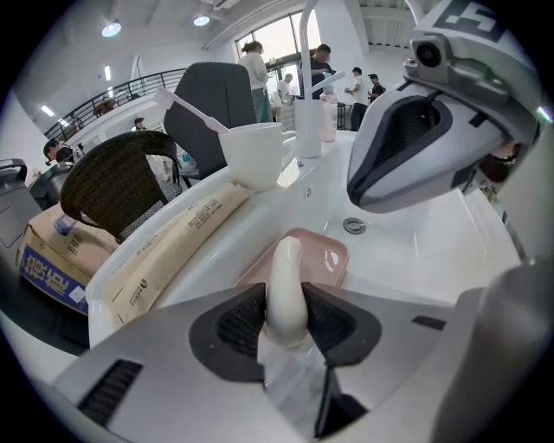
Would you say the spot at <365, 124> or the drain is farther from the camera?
drain

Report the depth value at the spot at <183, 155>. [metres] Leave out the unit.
0.413

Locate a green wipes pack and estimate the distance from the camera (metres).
no green wipes pack in view

